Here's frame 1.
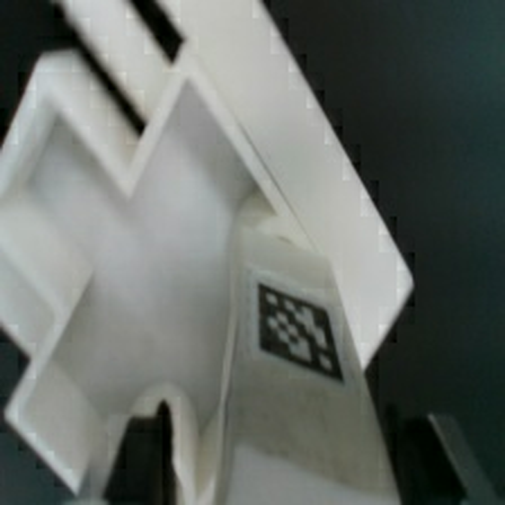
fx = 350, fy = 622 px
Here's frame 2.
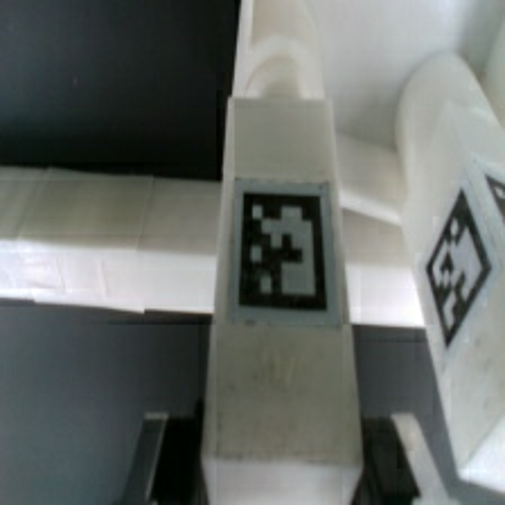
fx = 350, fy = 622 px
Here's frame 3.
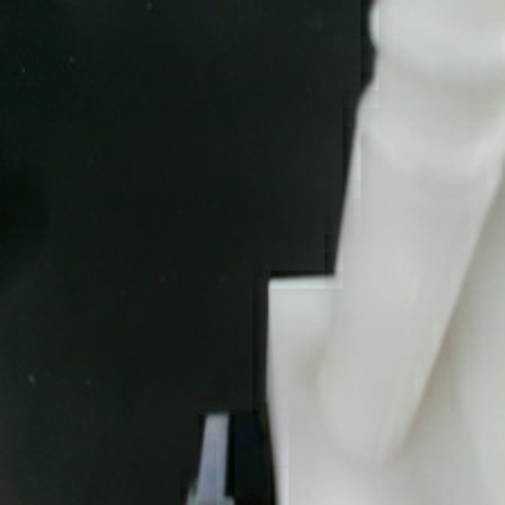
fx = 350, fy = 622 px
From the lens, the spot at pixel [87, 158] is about 0.19 metres away.
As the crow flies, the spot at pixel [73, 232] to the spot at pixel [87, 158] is 0.03 metres.
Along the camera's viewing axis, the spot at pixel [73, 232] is 0.17 metres out.
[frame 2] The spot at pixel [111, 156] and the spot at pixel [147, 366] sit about 0.09 metres from each other.
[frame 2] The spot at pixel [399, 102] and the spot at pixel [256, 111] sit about 0.09 metres from each other.
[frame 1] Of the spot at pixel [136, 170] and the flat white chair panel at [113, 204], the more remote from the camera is the flat white chair panel at [113, 204].
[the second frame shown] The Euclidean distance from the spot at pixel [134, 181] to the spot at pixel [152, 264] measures 0.03 metres.
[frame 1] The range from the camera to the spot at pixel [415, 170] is 0.16 metres.
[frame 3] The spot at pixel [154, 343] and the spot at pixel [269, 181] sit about 0.07 metres from each other.
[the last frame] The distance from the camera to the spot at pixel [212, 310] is 0.16 metres.
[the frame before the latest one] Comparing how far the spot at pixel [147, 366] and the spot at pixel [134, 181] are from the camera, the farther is the spot at pixel [147, 366].
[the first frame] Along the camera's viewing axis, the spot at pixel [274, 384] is 0.08 metres out.
